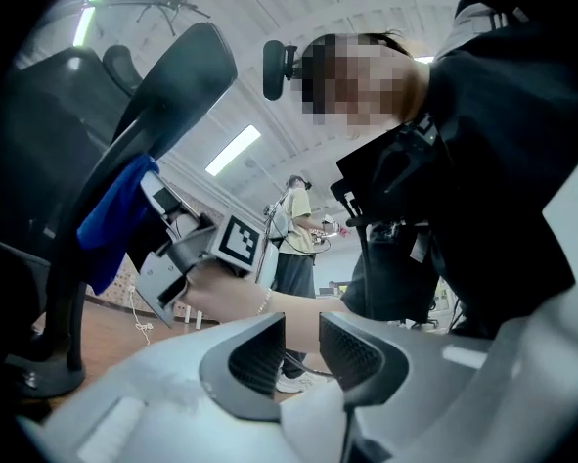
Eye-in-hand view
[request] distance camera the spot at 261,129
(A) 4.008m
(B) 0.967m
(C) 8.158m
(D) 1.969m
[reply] (D)
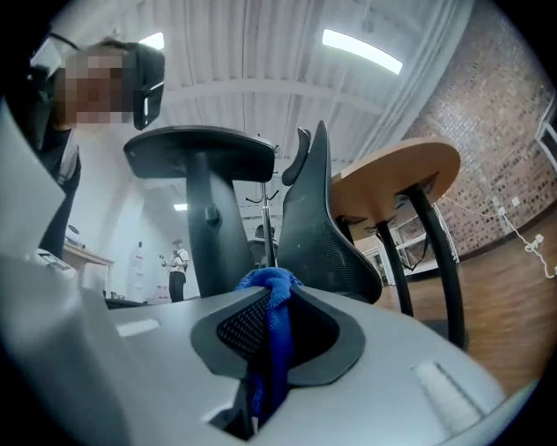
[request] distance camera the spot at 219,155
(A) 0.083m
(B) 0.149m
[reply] (B)
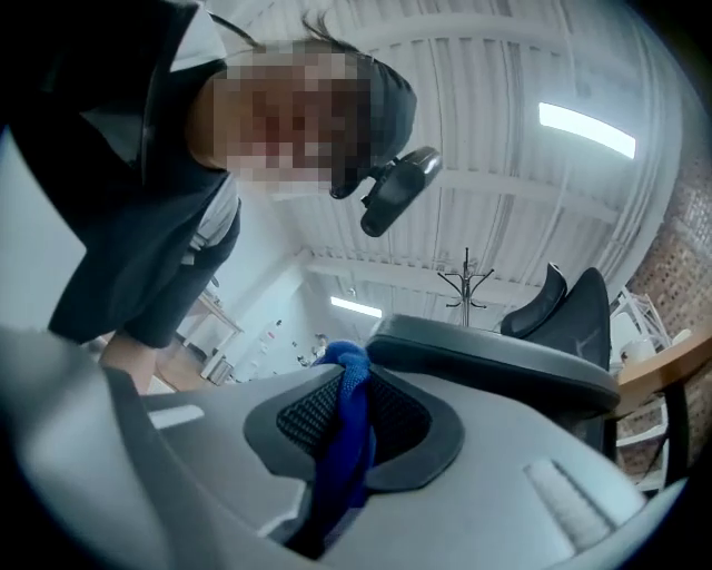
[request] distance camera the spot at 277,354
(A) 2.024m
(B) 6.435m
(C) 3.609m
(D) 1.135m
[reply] (C)
